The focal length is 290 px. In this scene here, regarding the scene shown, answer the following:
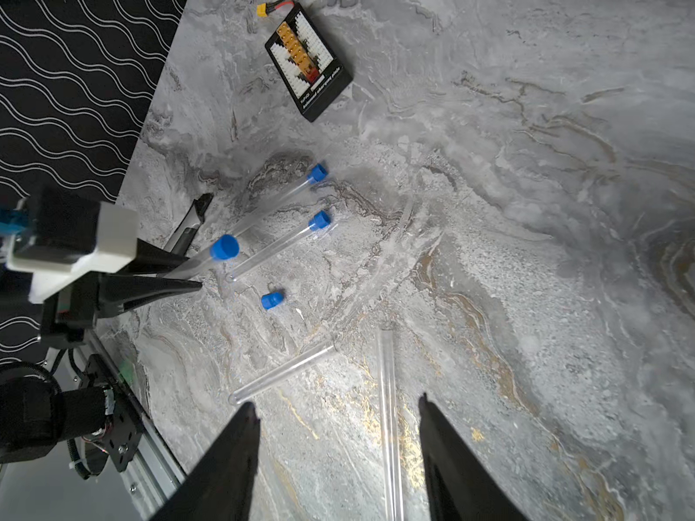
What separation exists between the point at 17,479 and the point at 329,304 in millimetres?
792

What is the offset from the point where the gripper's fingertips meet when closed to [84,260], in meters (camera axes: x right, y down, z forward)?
(-0.145, -0.049, 0.063)

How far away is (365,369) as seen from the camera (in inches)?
10.58

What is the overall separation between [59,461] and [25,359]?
10.17 inches

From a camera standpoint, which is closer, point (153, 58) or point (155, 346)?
point (155, 346)

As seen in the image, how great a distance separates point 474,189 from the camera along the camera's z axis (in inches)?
9.75

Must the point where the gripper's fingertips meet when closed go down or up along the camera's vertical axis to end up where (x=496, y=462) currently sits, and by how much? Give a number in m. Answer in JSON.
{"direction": "down", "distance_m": 0.085}

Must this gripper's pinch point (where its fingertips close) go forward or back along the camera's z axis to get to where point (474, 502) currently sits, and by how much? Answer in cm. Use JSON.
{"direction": "back", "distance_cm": 3.6}

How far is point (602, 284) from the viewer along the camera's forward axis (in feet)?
0.650

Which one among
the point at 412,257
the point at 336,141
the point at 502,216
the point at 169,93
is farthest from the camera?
the point at 169,93

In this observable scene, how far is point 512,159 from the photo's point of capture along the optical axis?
0.781 feet

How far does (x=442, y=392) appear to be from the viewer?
23.5 centimetres

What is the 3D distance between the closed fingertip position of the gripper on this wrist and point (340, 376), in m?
0.192

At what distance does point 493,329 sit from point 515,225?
3.04 inches

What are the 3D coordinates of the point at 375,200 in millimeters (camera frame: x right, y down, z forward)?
(28, -56, 292)

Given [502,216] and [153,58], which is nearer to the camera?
[502,216]

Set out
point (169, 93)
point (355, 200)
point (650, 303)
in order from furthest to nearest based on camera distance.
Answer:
point (169, 93), point (355, 200), point (650, 303)

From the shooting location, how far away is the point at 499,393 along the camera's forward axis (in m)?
0.216

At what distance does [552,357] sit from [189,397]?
0.401m

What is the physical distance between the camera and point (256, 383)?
0.313 metres

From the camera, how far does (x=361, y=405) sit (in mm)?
265

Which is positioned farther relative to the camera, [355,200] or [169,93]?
[169,93]

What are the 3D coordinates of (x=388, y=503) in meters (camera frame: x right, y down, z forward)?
(0.033, 0.185, 0.242)

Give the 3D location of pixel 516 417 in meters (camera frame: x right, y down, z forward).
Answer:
(0.119, 0.103, 0.209)

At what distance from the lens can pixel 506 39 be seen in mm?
255

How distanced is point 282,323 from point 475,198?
226mm

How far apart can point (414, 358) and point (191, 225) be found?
355mm
